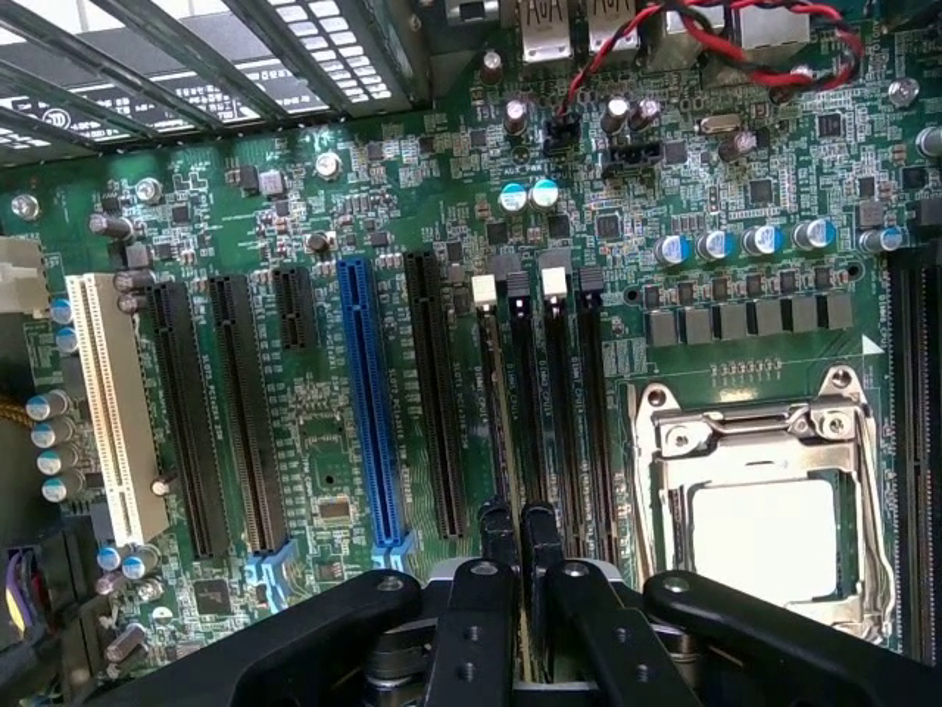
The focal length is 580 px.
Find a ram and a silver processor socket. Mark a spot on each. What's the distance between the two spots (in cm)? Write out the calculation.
Ram: at (505, 429), depth: about 17.8 cm
Silver processor socket: at (766, 514), depth: about 17.5 cm
Offset across the image: about 8.4 cm
Depth offset = 17.8 - 17.5 = 0.3 cm
Straight-line distance = sqrt(offset across the image^2 + depth offset^2) = sqrt(8.4^2 + 0.3^2) = 8.4 cm
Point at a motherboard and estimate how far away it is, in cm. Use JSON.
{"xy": [323, 442], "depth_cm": 18.8}
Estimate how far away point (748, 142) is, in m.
0.16
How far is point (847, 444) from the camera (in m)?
0.17
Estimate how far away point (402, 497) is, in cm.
18.8
